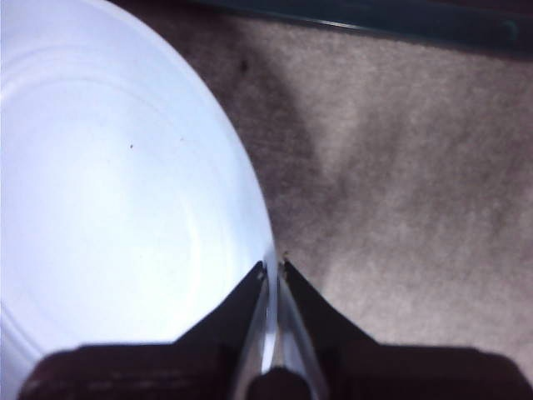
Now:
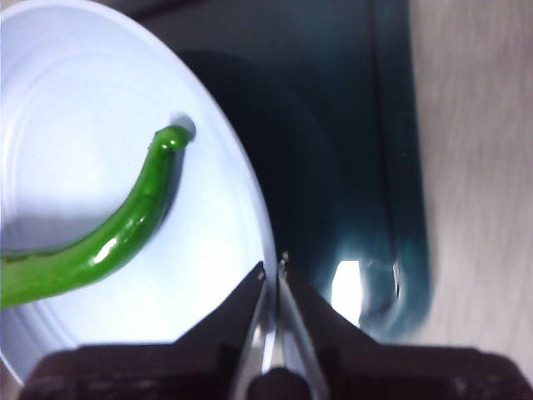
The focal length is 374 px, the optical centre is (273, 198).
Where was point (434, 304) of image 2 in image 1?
out of view
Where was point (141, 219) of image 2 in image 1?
out of view
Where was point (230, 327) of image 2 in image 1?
on the gripper
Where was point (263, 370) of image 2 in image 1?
moved
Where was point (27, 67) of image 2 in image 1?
out of view
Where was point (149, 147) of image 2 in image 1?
out of view
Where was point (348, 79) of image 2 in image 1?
out of view
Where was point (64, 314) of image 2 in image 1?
out of view
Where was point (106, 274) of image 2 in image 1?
out of view
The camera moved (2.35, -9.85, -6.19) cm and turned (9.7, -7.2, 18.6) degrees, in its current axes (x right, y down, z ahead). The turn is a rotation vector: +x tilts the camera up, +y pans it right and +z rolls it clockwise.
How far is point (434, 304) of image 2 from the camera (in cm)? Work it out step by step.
Match in image 1: out of view, so can't triangulate
Estimated depth ≈ 15.7 cm
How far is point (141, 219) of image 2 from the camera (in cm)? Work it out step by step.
Match in image 1: out of view, so can't triangulate
Estimated depth ≈ 15.4 cm
